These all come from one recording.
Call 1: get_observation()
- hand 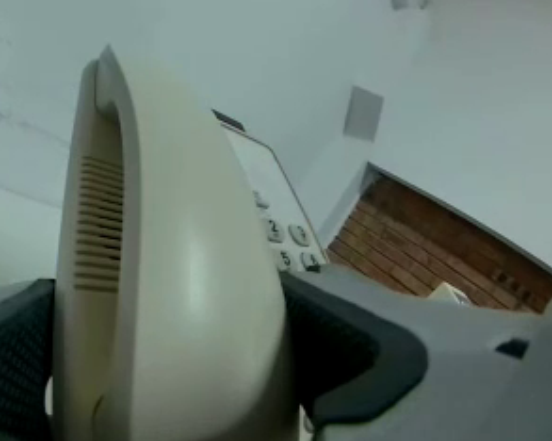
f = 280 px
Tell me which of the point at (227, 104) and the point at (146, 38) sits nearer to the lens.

the point at (146, 38)

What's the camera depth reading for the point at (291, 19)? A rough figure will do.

0.71 metres

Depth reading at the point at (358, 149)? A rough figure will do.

1.34 metres

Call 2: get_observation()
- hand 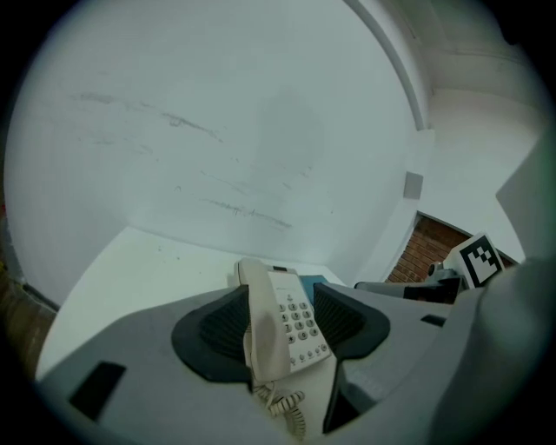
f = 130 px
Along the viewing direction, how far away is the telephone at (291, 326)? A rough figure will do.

0.19 metres

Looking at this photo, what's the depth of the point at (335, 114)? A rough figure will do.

0.37 metres

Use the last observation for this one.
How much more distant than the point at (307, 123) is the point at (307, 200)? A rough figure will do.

0.11 metres

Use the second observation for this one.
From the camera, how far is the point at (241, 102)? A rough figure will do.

0.26 metres

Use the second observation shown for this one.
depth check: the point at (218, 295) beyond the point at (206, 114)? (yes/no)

no

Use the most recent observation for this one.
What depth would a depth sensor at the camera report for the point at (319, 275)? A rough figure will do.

0.48 metres

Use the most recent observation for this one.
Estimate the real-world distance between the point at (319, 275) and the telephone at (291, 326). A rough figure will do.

0.32 metres

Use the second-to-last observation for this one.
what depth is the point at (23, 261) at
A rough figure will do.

0.33 metres

